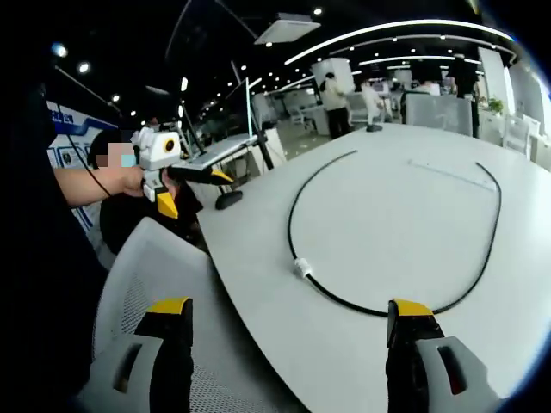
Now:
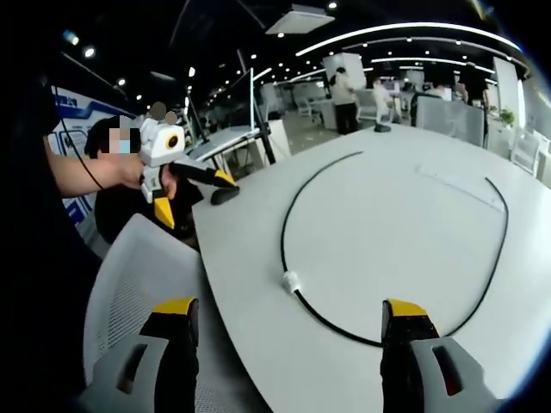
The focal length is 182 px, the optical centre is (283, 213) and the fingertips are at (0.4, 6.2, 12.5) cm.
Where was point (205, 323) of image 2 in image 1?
[222, 321]
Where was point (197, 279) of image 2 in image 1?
[210, 280]
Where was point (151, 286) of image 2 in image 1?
[165, 286]
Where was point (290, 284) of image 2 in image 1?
[302, 269]
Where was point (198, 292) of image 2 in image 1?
[211, 292]
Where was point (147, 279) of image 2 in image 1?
[160, 279]
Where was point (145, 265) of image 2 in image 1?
[157, 266]
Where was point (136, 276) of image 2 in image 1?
[148, 278]
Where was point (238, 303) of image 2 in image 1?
[253, 295]
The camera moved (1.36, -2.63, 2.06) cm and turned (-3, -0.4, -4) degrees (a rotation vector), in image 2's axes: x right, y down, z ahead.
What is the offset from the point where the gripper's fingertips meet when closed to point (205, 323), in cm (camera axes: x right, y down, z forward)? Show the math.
In image 1: (222, 321)
Lens distortion: too large to triangulate
Depth ~ 23.1 cm
Right of the camera ~ -12.5 cm
Down from the camera ~ 17.5 cm
From the fingertips = (right, down, depth) - fingertips = (-12.5, 17.5, 23.1) - (0.4, 6.2, 12.5) = (-12.9, 11.3, 10.6) cm
Between the fingers? no
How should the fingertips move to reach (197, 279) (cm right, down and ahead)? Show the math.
In image 1: (210, 280)
Lens distortion: too large to triangulate
Depth ~ 31.5 cm
Right of the camera ~ -17.1 cm
Down from the camera ~ 13.0 cm
From the fingertips = (right, down, depth) - fingertips = (-17.1, 13.0, 31.5) - (0.4, 6.2, 12.5) = (-17.5, 6.8, 19.0) cm
Between the fingers? no
